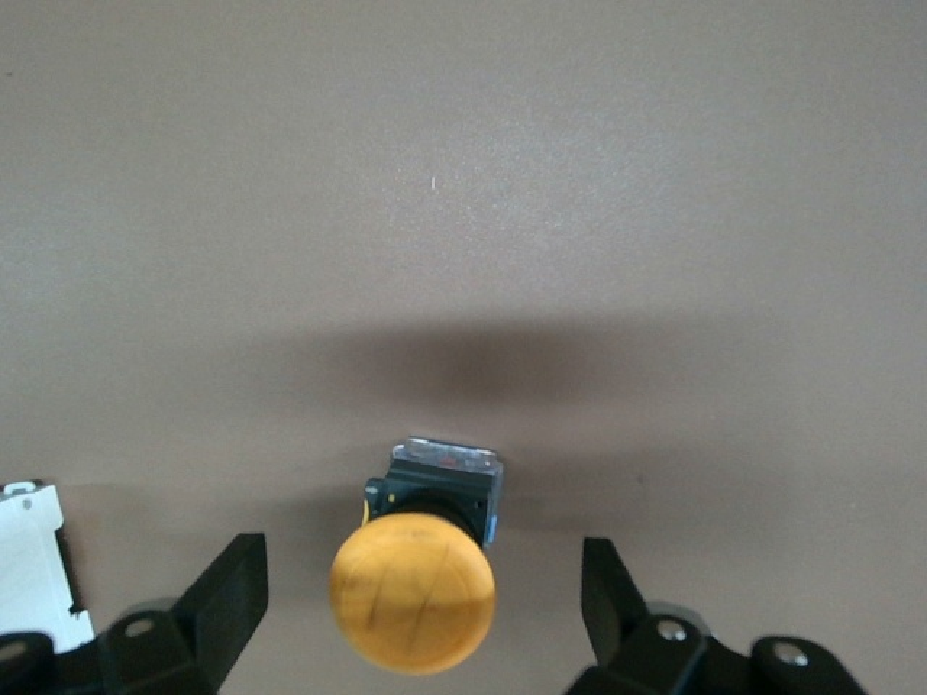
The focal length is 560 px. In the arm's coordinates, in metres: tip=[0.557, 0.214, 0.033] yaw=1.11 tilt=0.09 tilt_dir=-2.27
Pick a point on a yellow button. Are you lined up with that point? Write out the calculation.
Yellow button: pixel (410, 585)
Where the gripper would land: (430, 553)
Error right in the image ≈ 0.001 m
Error up in the image ≈ 0.009 m, ignoring height (the point only appears below the landing spot because of the viewpoint)
Image right, in the arm's axes = (cos(yaw), sin(yaw)) = (cos(1.11), sin(1.11)) = (0.445, 0.896)
Image up, in the arm's axes = (-sin(yaw), cos(yaw)) = (-0.896, 0.445)
Move = error right × image right + error up × image up = 0.001 × (0.445, 0.896) + 0.009 × (-0.896, 0.445) = (-0.008, 0.005) m
Target = tip + move = (0.557, 0.214) + (-0.008, 0.005) = (0.549, 0.219) m
Length of the move = √((-0.008)² + 0.005²) = 0.009 m
Lined up (within 0.02 m)? 0.009 < 0.02, so yes
